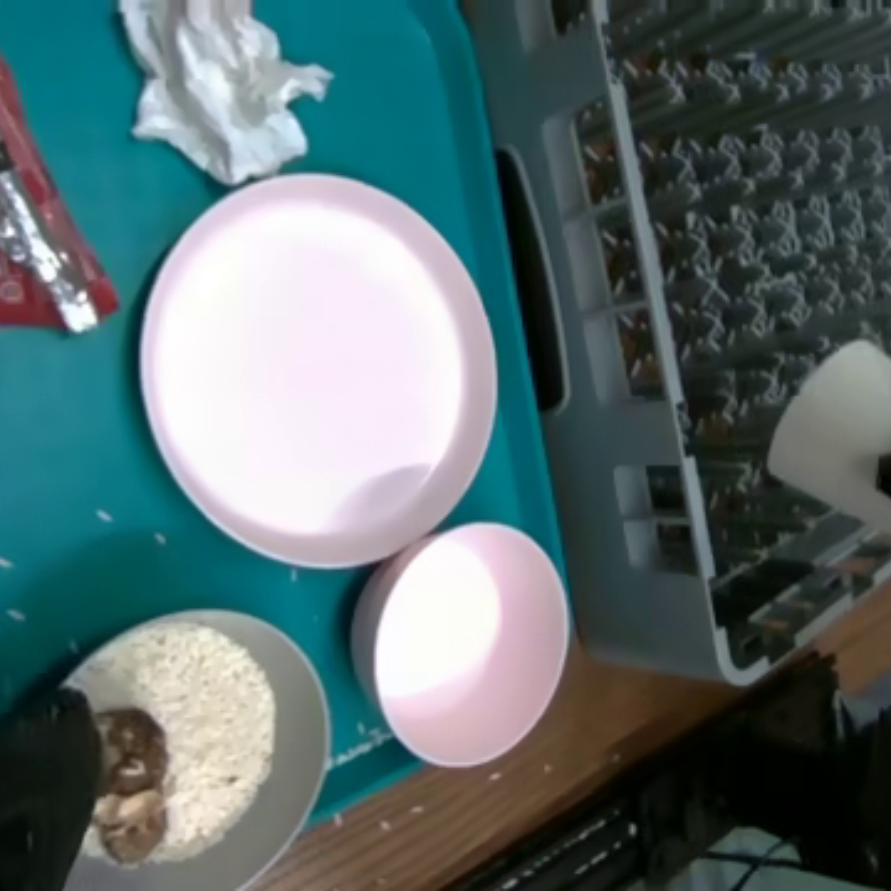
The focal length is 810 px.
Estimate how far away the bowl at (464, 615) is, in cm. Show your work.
True size ≈ 11.4 cm
Opposite edges: (376, 701), (560, 584)
Apparent size = √((560 − 376)² + (701 − 584)²) = 218 px
Distance = focal length × true size / apparent size = 810 × 11.4 / 218 = 42.4 cm
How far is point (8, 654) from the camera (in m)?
0.317
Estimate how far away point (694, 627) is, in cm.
43.6
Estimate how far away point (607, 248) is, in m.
0.428
